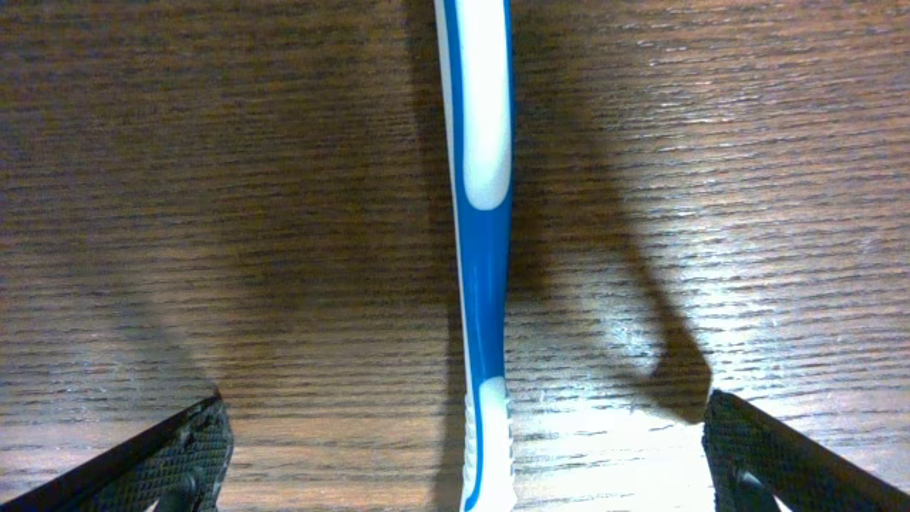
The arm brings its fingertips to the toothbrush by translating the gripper 3 mm right, 74 mm up and 0 mm back.
